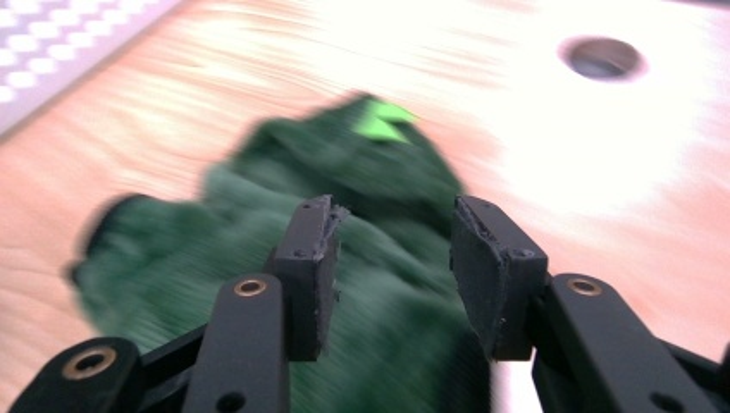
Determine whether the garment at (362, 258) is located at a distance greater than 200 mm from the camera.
nope
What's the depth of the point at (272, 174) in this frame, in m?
0.189
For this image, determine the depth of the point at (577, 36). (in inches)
10.0
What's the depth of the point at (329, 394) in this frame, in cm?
12.3
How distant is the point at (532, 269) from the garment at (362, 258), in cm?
8.5
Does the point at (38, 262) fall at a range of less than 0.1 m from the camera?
nope
